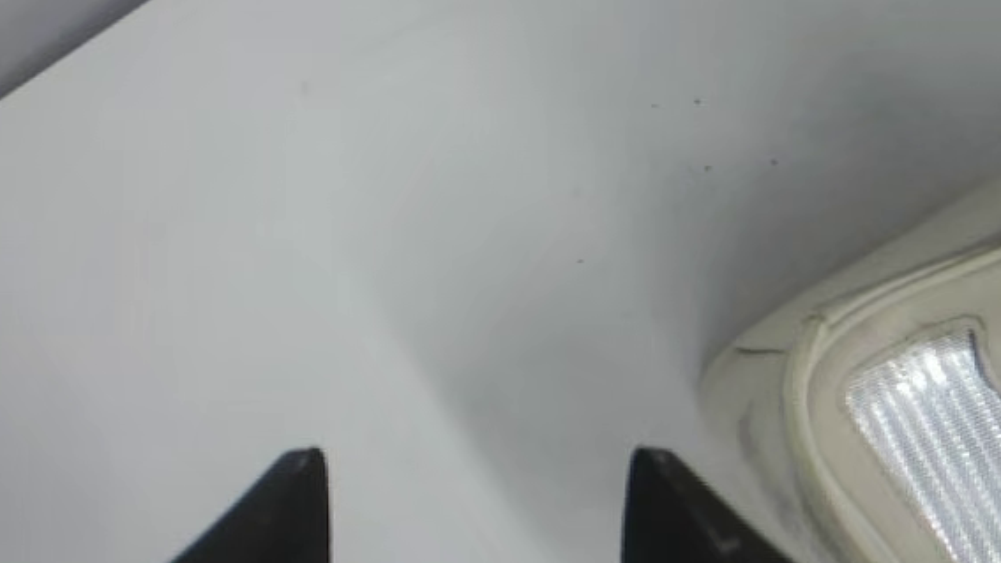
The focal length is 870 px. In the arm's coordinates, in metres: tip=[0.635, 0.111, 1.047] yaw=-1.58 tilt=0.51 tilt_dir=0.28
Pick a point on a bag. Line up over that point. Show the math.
Bag: pixel (880, 415)
Spot straight below the gripper: (556, 419)
Error right in the image ≈ 0.094 m
Error up in the image ≈ 0.009 m
Image right, in the arm's axes = (cos(yaw), sin(yaw)) = (cos(-1.58), sin(-1.58)) = (-0.009, -1.000)
Image up, in the arm's axes = (-sin(yaw), cos(yaw)) = (1.000, -0.009)
Move = error right × image right + error up × image up = 0.094 × (-0.009, -1.000) + 0.009 × (1.000, -0.009) = (0.008, -0.094) m
Goal = tip + move = (0.635, 0.111) + (0.008, -0.094) = (0.643, 0.017) m
Length of the move = √(0.008² + (-0.094)²) = 0.094 m
Lined up already (within 0.02 m)? 0.094 ≥ 0.02, so no
